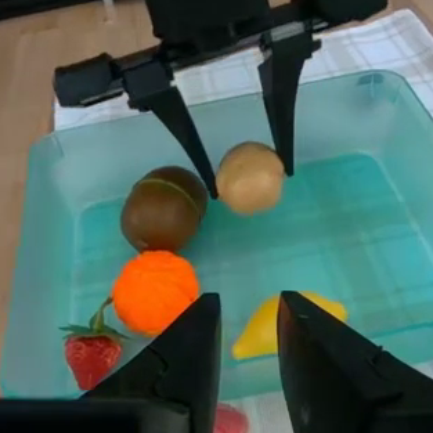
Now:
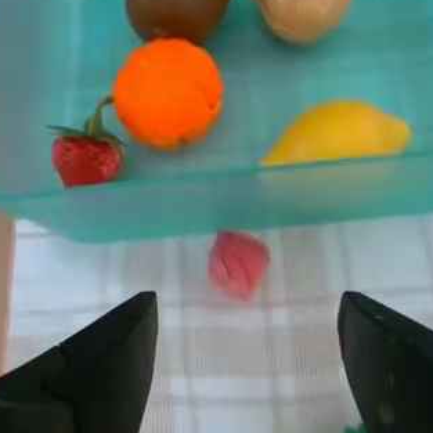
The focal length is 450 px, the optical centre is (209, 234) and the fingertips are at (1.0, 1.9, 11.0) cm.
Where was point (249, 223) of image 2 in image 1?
[229, 396]
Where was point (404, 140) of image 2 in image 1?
[344, 317]
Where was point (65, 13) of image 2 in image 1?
[69, 222]
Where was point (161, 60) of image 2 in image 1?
[149, 269]
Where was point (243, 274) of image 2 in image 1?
out of view
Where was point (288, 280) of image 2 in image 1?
out of view
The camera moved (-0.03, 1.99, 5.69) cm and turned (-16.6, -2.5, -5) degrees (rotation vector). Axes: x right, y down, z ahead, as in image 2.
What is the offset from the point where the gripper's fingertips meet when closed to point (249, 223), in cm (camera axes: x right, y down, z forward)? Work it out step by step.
Match in image 1: (229, 396)
Lens distortion: small
Corrected for the turn = (229, 396) rotated by (16.6, 2.5, 5) degrees = (239, 261)
Shift in y = 261 - 223 = 38 px
Pixels from centre = 261 - 234 = 27 px
Depth = (focal length * move down - pixels from centre * move ahead) / shift = (450 * 1.99 - 27 * 5.69) / 38 = (895.5 - 153.63) / 38 = 741.87 / 38 = 19.5 cm
Right of the camera = (x - centre x) * depth / focal length = (249 - 209) * 19.5 / 450 = 1.7 cm
Down from the camera = (y - centre y) * depth / focal length = (223 - 234) * 19.5 / 450 = -0.5 cm
From the fingertips = (right, down, depth) - fingertips = (1.7, -0.5, 19.5) - (1.0, 1.9, 11.0) = (0.7, -2.4, 8.5) cm
Between the fingers? no
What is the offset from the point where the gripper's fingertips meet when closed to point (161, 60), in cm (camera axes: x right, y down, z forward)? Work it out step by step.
Match in image 1: (149, 269)
Lens distortion: small
Corrected for the turn = (149, 269) rotated by (16.6, 2.5, 5) degrees = (171, 133)
Shift in y = 133 - 60 = 73 px
Pixels from centre = 133 - 234 = -101 px
Depth = (focal length * move down - pixels from centre * move ahead) / shift = (450 * 1.99 - (-101) * 5.69) / 73 = (895.5 - (-574.69)) / 73 = 1470.19 / 73 = 20.1 cm
Right of the camera = (x - centre x) * depth / focal length = (161 - 209) * 20.1 / 450 = -2.1 cm
Down from the camera = (y - centre y) * depth / focal length = (60 - 234) * 20.1 / 450 = -7.8 cm
From the fingertips = (right, down, depth) - fingertips = (-2.1, -7.8, 20.1) - (1.0, 1.9, 11.0) = (-3.1, -9.7, 9.1) cm
Between the fingers? no
